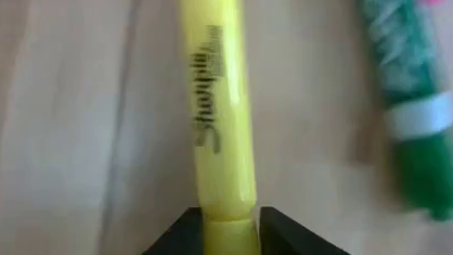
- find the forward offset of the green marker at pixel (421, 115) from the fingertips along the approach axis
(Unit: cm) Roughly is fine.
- About 1 centimetre
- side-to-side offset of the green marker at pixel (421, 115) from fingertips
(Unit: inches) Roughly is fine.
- 2 inches right
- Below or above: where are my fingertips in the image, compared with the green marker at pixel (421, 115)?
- Below
